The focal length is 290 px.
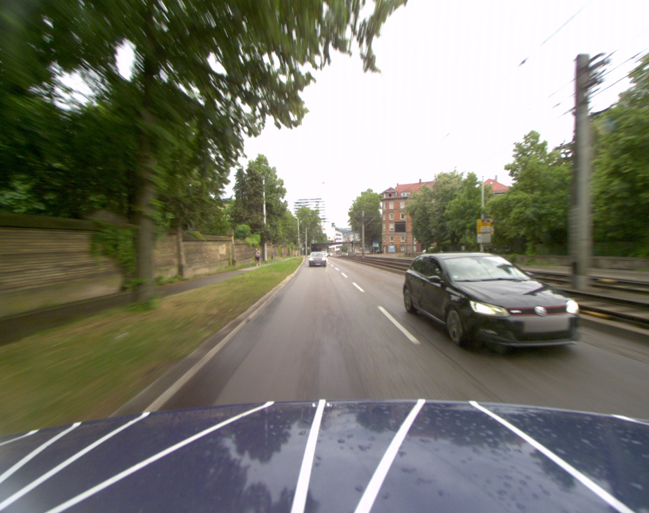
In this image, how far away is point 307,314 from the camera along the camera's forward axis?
307 inches

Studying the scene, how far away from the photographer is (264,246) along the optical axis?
3538 cm

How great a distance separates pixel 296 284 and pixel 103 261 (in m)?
7.85

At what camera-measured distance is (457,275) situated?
6823 millimetres

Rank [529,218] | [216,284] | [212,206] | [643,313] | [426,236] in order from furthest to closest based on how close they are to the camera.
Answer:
[426,236]
[529,218]
[212,206]
[216,284]
[643,313]

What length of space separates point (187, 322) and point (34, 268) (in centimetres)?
493

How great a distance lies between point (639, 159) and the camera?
17.7m

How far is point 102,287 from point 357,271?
54.3 feet

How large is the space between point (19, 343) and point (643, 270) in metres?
27.1

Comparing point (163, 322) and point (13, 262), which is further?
point (13, 262)

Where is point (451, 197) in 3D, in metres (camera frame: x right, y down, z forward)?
(18.52, -8.61, 42.77)

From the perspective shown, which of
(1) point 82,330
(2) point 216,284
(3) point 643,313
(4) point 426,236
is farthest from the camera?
(4) point 426,236

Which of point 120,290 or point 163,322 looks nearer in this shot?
point 163,322

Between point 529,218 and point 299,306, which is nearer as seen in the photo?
point 299,306

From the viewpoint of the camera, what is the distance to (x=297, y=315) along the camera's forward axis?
7.65 meters

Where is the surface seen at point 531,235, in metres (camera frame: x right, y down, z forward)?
(20.41, -2.05, 29.04)

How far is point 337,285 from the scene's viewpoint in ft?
46.9

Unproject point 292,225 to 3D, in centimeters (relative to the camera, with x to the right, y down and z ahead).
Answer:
(-793, -758, 7193)

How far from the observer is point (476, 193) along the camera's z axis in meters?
38.2

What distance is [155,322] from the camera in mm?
6224

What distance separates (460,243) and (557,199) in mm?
26797

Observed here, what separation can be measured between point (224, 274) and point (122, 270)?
375 inches

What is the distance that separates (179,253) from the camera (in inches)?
583
